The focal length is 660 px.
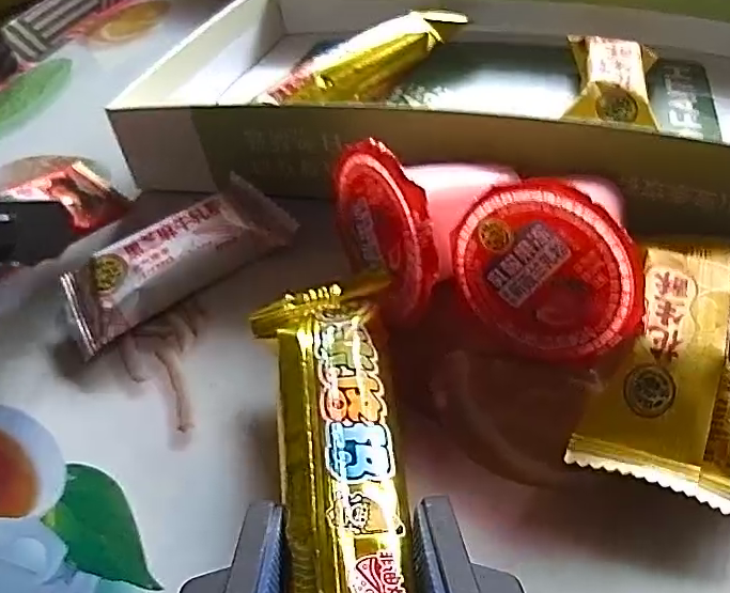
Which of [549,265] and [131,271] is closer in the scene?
[549,265]

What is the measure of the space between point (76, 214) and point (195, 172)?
0.046 meters

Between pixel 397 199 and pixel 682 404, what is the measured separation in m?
0.079

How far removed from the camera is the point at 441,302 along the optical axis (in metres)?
0.169

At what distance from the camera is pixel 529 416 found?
150 millimetres

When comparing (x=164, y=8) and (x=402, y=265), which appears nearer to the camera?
(x=402, y=265)

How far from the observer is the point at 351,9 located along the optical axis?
314mm

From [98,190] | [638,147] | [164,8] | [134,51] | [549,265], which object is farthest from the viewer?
[164,8]

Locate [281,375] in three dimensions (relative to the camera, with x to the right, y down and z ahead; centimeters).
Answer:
(-1.8, 1.7, 13.7)

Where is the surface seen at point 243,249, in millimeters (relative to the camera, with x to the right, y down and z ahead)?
(-37, -14, 196)

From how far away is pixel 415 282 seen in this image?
0.152 metres

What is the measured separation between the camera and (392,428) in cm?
12.7

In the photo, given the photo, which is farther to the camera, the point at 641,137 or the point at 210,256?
the point at 210,256

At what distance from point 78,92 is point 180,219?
0.197 m

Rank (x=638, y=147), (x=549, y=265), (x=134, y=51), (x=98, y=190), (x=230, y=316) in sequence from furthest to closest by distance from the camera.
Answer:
(x=134, y=51), (x=98, y=190), (x=230, y=316), (x=638, y=147), (x=549, y=265)

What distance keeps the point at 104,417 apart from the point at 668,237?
161 millimetres

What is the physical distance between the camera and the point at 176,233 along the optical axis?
0.632 feet

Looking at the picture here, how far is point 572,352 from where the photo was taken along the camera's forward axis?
0.147 m

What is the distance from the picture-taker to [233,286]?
0.651 ft

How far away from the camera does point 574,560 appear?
123mm

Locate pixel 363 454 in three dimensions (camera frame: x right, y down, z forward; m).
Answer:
(0.000, 0.029, 0.119)

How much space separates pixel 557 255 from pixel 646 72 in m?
0.141

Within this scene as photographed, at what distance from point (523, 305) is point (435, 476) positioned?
1.75 inches
